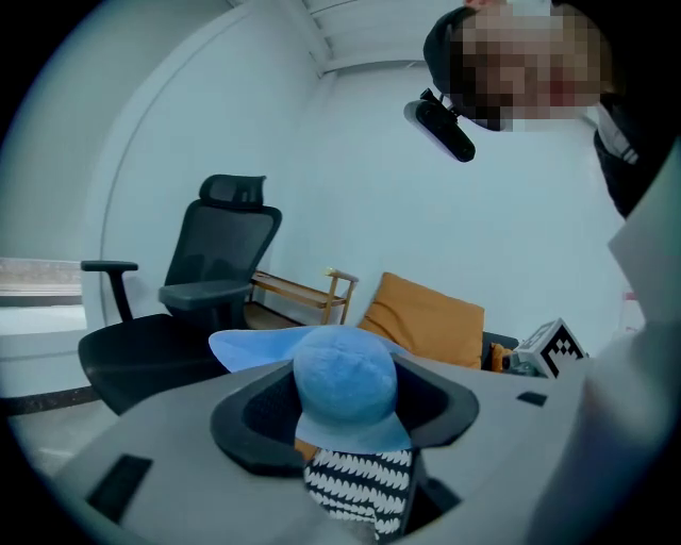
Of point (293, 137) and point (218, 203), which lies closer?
point (218, 203)

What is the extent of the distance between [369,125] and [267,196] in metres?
0.846

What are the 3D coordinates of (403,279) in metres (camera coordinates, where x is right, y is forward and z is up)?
(0.281, 0.719, -0.027)

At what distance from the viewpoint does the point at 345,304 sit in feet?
2.545

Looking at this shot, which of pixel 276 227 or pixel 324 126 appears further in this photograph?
pixel 324 126

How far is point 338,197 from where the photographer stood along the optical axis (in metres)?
0.903

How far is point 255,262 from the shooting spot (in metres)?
0.591

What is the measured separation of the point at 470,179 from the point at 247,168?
1259 millimetres

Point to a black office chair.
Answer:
(202,287)

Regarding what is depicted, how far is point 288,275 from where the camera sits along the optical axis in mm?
1011

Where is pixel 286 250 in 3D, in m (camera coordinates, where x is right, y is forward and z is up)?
(-0.369, 1.021, 0.151)

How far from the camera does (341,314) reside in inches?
33.04

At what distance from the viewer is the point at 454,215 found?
66.6 centimetres

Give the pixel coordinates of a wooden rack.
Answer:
[302, 293]

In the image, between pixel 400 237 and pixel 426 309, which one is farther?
pixel 400 237

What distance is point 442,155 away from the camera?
682 millimetres

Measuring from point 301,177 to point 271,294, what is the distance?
0.842 m

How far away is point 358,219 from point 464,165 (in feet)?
2.164

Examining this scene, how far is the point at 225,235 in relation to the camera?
58.7 cm
